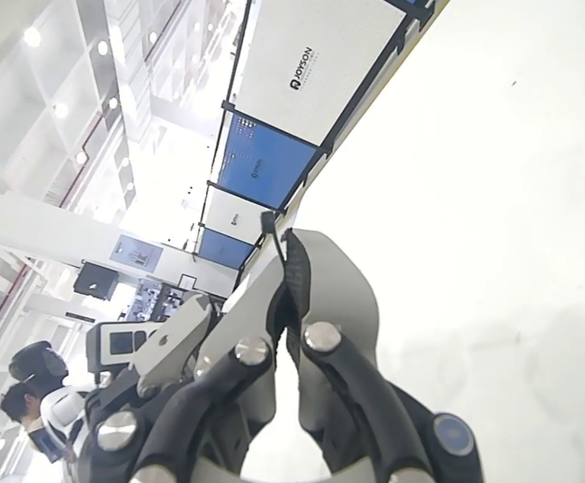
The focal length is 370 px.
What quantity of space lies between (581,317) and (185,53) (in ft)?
23.07

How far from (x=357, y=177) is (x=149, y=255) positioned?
459.3 centimetres

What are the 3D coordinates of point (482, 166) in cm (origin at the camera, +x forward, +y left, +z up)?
(24.1, -13.3, 5.0)

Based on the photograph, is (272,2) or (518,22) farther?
(272,2)

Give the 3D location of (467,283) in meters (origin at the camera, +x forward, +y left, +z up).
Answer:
(0.213, -0.110, -0.027)

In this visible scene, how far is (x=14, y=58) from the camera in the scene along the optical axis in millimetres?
4335

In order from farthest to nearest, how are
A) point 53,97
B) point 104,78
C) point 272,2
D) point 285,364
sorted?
point 104,78 → point 53,97 → point 272,2 → point 285,364

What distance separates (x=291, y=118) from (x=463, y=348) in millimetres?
2869

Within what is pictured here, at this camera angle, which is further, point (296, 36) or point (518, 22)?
point (296, 36)

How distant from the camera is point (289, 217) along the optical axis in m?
3.60

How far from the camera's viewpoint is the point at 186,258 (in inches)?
187.27

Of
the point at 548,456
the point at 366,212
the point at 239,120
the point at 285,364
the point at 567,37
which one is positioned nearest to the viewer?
the point at 548,456

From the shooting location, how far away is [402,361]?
242 millimetres

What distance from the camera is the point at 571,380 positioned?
135 millimetres

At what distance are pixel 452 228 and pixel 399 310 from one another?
0.07 metres

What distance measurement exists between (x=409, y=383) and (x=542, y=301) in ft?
0.33

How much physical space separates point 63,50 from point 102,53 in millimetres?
638

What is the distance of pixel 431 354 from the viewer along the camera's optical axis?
8.57 inches

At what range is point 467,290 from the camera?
0.689 ft

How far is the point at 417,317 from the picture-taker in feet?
0.81

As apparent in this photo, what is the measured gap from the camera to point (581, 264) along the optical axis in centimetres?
15.1

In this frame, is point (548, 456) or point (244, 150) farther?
point (244, 150)

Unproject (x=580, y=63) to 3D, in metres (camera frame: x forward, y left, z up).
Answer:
(0.196, -0.160, 0.098)
